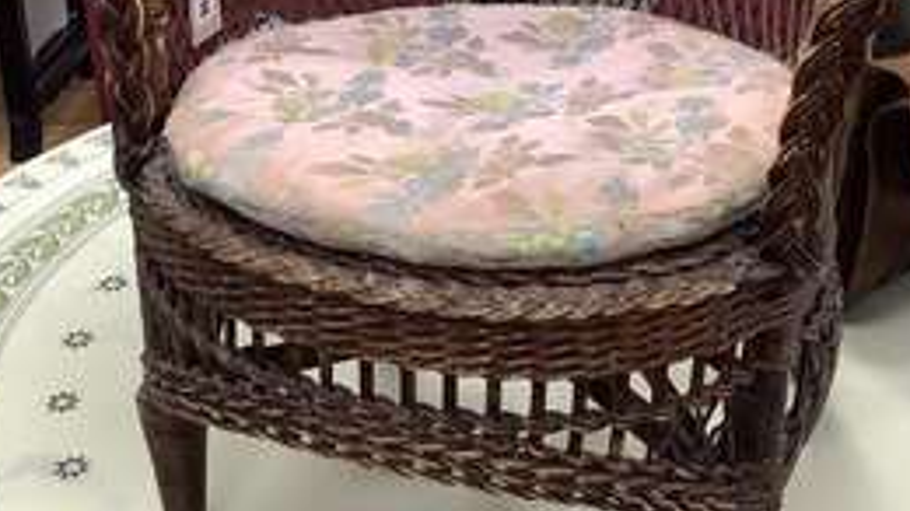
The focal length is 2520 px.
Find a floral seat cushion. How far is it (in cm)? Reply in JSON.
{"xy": [481, 131], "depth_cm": 170.9}
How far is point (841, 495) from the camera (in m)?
1.896
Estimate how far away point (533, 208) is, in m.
1.597
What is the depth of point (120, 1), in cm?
166.9
